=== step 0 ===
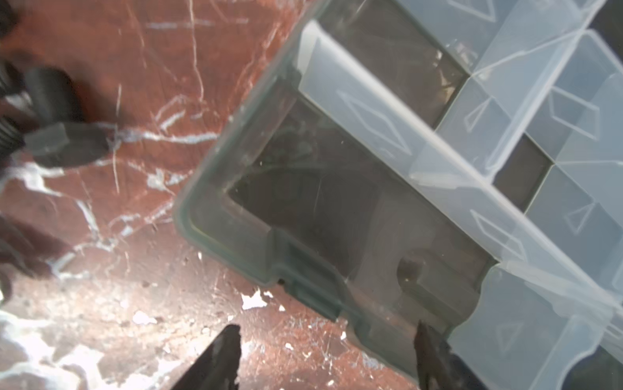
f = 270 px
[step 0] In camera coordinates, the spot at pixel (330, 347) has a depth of 14 centimetres.
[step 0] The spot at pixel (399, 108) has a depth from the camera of 8 centimetres.
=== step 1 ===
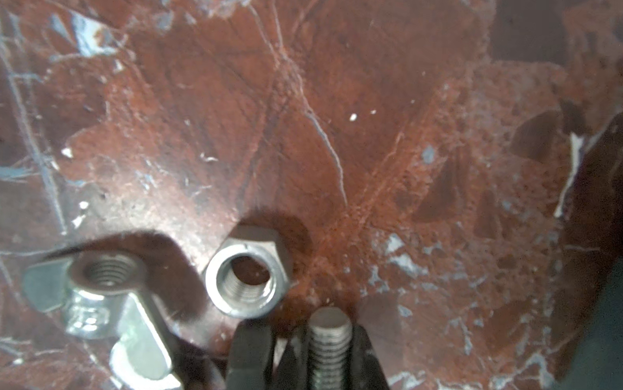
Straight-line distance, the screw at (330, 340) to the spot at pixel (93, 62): 10 centimetres.
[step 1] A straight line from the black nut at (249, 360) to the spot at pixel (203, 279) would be 3 centimetres long.
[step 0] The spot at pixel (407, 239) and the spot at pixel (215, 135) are 11 centimetres apart.
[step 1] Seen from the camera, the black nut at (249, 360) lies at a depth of 8 centimetres.
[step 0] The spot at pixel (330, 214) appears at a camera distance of 14 centimetres.
